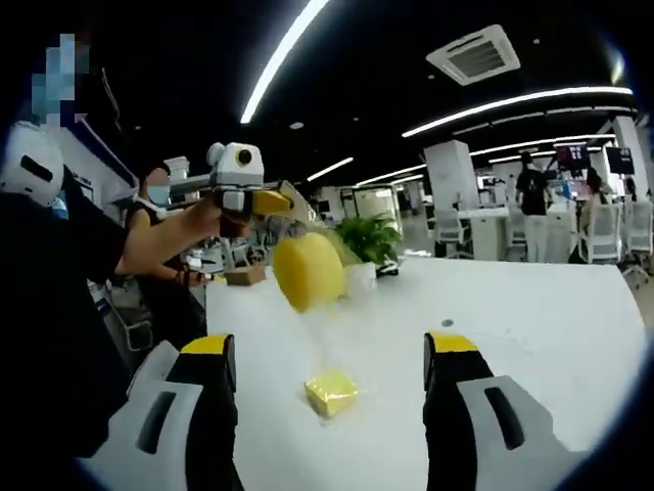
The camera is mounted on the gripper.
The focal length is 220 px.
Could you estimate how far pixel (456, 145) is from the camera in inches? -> 175 inches.
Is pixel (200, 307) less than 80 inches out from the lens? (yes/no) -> Yes.
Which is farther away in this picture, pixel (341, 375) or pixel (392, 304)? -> Pixel (392, 304).
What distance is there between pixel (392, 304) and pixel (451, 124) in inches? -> 196 inches.
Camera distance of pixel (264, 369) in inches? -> 18 inches.
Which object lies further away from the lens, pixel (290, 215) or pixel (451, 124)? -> Pixel (451, 124).
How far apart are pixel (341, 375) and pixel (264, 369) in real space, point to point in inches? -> 9 inches.
